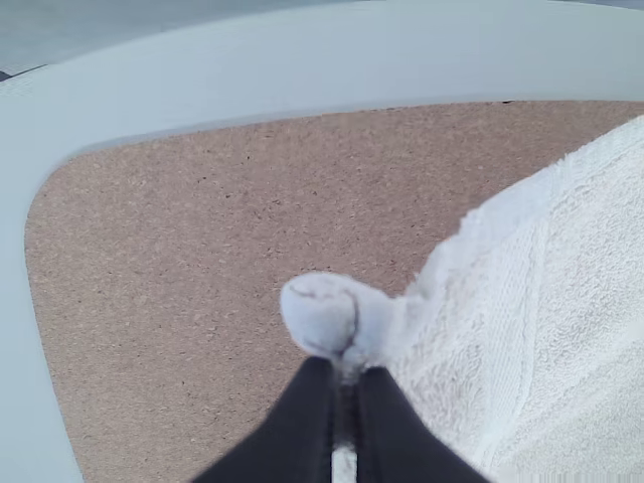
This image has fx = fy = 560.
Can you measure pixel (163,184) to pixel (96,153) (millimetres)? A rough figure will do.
roughly 35 millimetres
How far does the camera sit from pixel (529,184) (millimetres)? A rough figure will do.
roughly 206 millimetres
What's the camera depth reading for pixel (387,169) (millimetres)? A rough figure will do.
roughly 222 millimetres
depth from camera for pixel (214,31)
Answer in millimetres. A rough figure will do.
roughly 211 millimetres
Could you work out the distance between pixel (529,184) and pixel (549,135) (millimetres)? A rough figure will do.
roughly 38 millimetres
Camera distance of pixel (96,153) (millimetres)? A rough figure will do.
roughly 209 millimetres
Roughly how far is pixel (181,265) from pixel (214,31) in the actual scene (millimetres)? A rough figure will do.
roughly 99 millimetres
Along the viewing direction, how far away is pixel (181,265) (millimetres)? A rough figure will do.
roughly 218 millimetres
